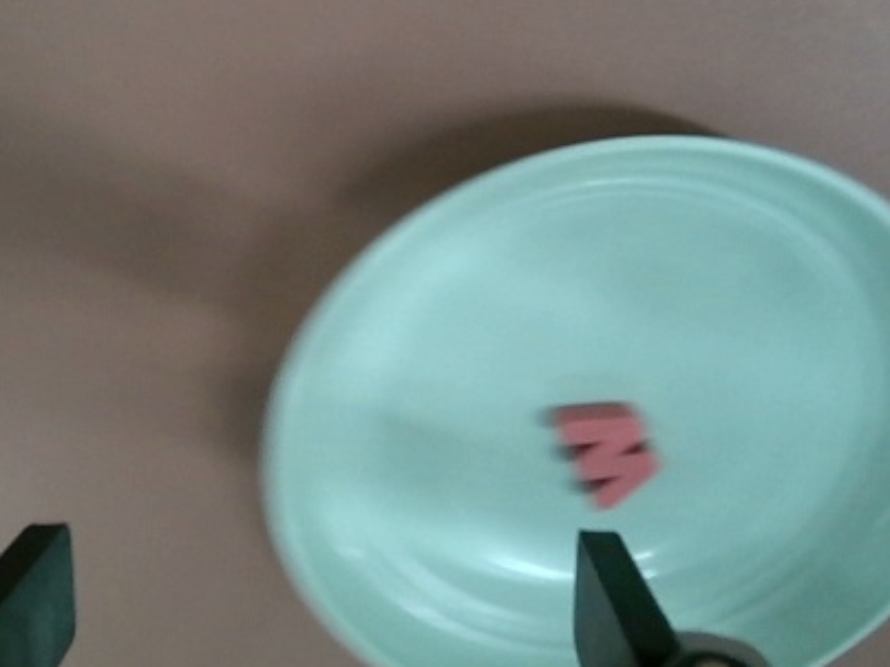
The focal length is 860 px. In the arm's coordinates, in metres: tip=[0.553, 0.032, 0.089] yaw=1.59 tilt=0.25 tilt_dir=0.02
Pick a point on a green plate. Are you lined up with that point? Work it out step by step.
Green plate: pixel (341, 365)
Spot straight below the gripper: (344, 355)
Offset right in the picture: about -0.002 m
Offset up in the picture: about -0.004 m
Picture right, in the arm's axes = (cos(yaw), sin(yaw)) = (cos(1.59), sin(1.59)) = (-0.019, 1.000)
Picture up, in the arm's axes = (-sin(yaw), cos(yaw)) = (-1.000, -0.019)
Move = offset right * picture right + offset up * picture up = -0.002 * (-0.019, 1.000) + (-0.004) * (-1.000, -0.019) = (0.004, -0.002) m
New position = tip + move = (0.553, 0.032) + (0.004, -0.002) = (0.557, 0.030) m
Length of the move = sqrt(0.004^2 + (-0.002)^2) = 0.004 m
Lined up (within 0.02 m)? 0.004 < 0.02, so yes
